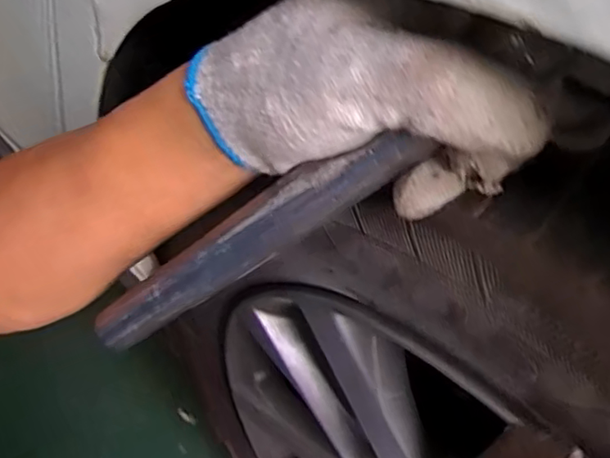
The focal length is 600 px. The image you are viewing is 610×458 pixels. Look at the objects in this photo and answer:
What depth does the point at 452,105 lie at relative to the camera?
6.74 inches

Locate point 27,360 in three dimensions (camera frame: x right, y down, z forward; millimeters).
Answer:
(-416, 197, 905)

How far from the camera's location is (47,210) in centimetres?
29.6

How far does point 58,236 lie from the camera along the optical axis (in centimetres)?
30.1

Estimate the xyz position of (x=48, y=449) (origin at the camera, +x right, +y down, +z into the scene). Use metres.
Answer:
(-0.368, 0.317, 0.868)

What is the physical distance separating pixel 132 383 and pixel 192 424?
0.114 metres

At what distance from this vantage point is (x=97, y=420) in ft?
2.902

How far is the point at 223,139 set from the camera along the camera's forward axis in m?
0.236

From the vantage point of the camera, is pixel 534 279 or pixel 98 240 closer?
pixel 534 279

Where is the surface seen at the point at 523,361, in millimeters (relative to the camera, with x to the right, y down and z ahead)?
(81, 49, 222)

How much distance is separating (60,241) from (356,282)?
14.9 centimetres

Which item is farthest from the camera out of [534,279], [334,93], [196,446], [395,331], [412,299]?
[196,446]

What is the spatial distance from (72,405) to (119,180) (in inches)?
28.62

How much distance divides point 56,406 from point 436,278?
2.668 ft

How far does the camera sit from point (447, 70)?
0.171m

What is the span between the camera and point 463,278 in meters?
0.232

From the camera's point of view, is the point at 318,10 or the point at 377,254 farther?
the point at 377,254

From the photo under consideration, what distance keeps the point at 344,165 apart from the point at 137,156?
0.097m

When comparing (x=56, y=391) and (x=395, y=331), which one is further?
(x=56, y=391)

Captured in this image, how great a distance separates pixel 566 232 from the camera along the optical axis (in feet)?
0.684

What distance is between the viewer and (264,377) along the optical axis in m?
0.532

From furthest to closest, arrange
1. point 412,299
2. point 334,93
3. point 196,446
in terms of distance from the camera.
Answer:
point 196,446
point 412,299
point 334,93

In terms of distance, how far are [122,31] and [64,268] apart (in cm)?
12.9
